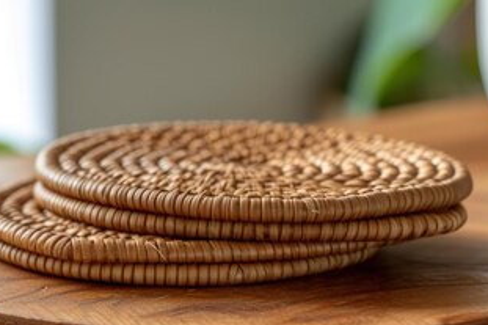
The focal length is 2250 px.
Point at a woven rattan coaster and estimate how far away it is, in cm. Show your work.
Pixel: (253, 171)
Edge pixels: (36, 165), (469, 181)
Apparent size = sqrt((469 - 36)^2 + (181 - 165)^2) = 433 px
Actual size ≈ 11.2 cm
Distance from the camera = focal length * actual size / apparent size = 2250 * 11.2 / 433 = 58.2 cm
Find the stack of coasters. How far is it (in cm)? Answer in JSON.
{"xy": [217, 201], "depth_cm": 54.2}
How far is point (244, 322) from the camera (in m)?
0.517
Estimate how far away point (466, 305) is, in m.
0.531
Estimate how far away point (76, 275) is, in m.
0.550
